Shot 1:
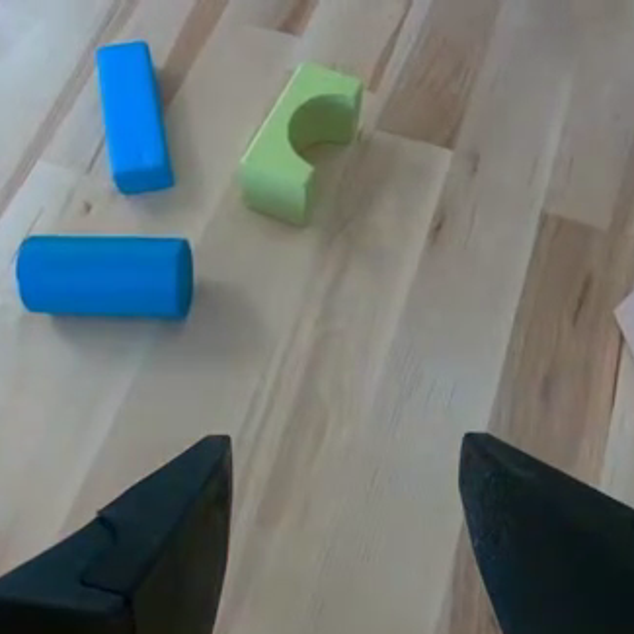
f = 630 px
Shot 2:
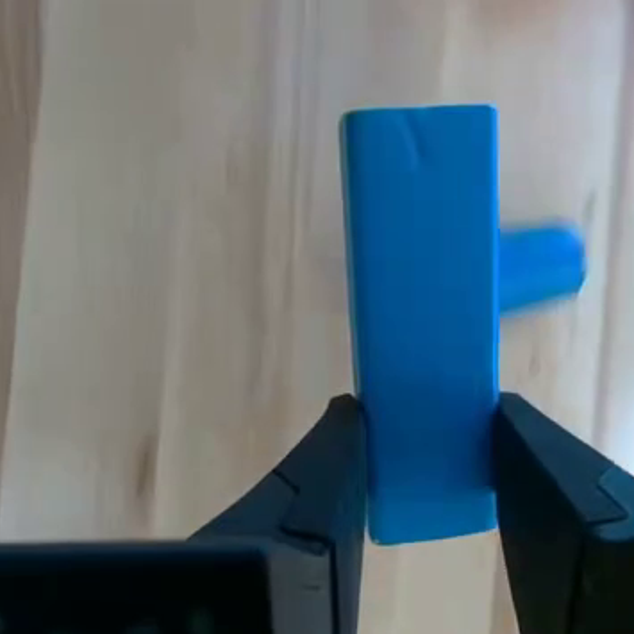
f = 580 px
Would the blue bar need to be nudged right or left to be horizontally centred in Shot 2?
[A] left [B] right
A
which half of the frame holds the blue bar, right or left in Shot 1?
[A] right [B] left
B
